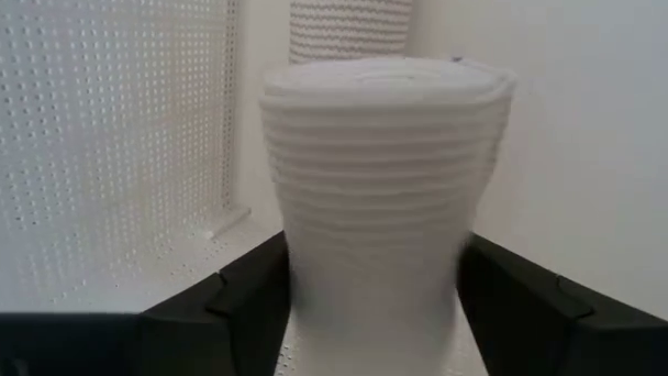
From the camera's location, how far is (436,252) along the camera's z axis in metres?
0.090

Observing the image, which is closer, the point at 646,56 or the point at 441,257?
the point at 441,257

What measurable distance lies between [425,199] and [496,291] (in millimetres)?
26

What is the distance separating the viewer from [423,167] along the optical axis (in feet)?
0.263

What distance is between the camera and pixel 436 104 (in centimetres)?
7.4

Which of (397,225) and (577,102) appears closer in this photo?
(397,225)

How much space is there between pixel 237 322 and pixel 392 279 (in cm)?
4.4

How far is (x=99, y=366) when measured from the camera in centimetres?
3.7

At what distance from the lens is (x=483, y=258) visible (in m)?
0.086

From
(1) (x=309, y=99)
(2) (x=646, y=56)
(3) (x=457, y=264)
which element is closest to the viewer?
(1) (x=309, y=99)

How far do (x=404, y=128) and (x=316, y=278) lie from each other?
0.144 feet

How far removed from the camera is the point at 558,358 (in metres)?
0.060

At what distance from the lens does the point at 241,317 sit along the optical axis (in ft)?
0.205

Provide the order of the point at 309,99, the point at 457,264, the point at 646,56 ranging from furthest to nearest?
the point at 646,56, the point at 457,264, the point at 309,99

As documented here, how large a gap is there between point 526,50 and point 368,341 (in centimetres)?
13.5

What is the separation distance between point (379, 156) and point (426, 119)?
0.013 m

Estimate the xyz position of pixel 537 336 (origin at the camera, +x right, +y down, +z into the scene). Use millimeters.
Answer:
(38, 28, 66)

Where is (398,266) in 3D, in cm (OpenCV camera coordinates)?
(1.6, 2.0, 9.0)

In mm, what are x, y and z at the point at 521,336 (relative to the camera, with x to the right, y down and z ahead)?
(38, 30, 71)

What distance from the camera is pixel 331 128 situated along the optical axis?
76 millimetres

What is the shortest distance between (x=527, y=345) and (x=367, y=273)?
38mm

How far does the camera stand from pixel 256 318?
0.069 meters
